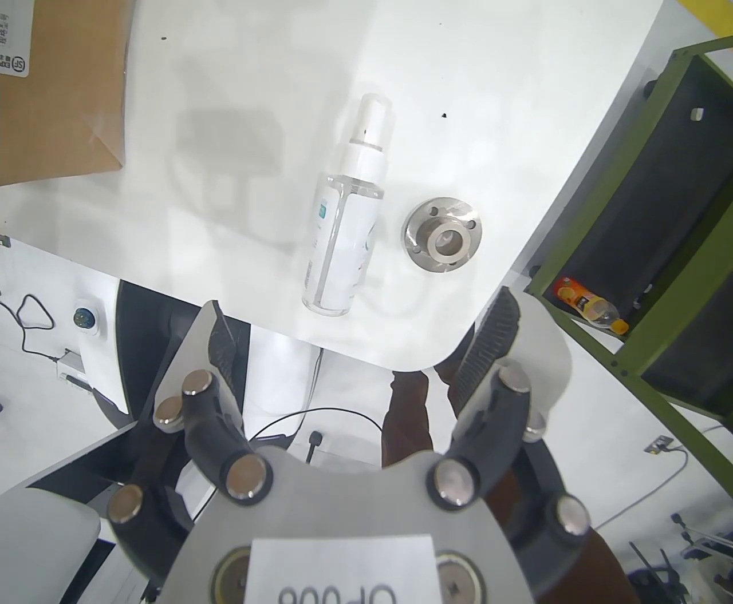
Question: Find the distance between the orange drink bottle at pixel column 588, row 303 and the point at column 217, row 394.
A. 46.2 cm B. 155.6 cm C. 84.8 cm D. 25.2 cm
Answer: C.

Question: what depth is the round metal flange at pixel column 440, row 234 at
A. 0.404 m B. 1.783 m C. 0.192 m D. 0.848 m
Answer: C.

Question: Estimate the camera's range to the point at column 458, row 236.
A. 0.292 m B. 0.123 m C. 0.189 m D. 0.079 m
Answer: C.

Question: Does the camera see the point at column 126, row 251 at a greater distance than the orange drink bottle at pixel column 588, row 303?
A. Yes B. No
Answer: B.

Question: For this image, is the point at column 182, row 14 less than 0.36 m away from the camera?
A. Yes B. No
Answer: A.

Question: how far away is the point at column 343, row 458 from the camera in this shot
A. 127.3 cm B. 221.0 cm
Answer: A.

